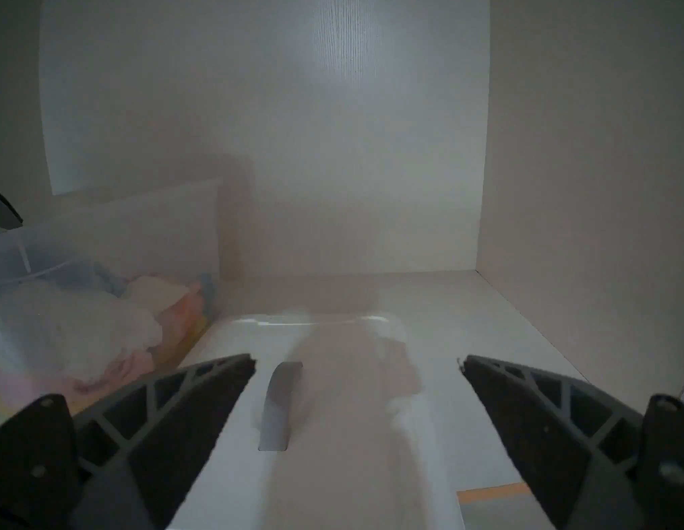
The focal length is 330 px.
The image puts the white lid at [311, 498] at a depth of 238 mm.
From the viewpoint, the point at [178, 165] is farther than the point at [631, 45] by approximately 418 mm.
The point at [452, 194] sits 676 mm from the camera.
